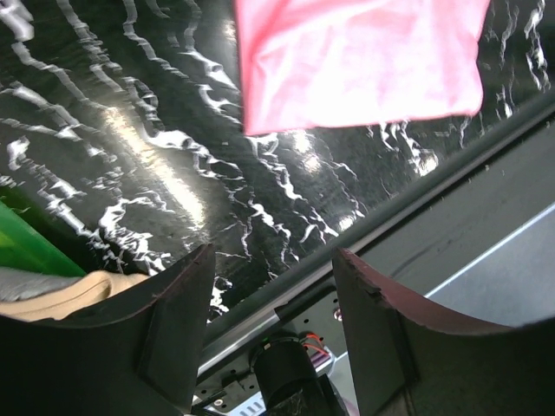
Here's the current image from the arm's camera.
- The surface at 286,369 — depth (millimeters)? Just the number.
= 335
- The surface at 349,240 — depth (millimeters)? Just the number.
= 370
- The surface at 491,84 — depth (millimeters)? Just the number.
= 335
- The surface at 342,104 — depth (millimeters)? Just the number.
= 280
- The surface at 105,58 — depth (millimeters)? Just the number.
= 229
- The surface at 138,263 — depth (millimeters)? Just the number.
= 299
